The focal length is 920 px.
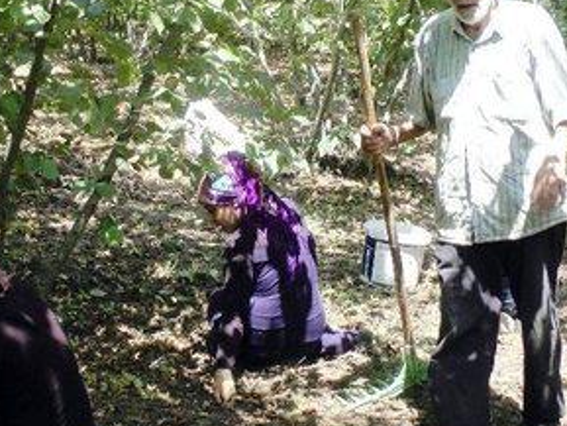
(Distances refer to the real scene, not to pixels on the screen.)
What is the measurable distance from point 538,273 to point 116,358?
2.25 metres

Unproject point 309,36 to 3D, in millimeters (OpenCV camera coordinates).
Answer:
(225, -1570, 8211)

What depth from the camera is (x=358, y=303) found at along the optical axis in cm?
585

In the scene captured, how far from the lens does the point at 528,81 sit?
12.5 ft

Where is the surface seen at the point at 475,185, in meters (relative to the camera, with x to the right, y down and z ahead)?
(0.80, -0.11, 3.82)

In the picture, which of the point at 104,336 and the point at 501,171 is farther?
the point at 104,336

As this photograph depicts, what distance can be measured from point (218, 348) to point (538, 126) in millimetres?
1957

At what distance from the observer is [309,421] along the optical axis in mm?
4425

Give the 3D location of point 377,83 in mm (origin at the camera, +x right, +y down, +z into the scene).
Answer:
(858, -1180, 8424)

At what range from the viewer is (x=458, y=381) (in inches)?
155

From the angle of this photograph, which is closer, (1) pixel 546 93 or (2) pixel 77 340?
(1) pixel 546 93

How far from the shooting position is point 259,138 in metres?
5.76

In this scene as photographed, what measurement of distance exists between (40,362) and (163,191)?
462 cm

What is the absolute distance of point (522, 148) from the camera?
382 cm

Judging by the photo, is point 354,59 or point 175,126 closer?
point 175,126

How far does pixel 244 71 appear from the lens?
423cm

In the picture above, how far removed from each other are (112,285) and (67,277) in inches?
11.1

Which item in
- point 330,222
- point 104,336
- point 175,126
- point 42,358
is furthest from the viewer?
point 330,222

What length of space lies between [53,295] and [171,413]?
4.43 feet

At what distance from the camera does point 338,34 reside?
6.94 metres

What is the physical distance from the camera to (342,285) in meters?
6.16

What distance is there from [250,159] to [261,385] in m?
1.17

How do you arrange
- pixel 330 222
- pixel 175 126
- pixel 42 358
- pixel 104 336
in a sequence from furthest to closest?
pixel 330 222 > pixel 104 336 > pixel 175 126 > pixel 42 358
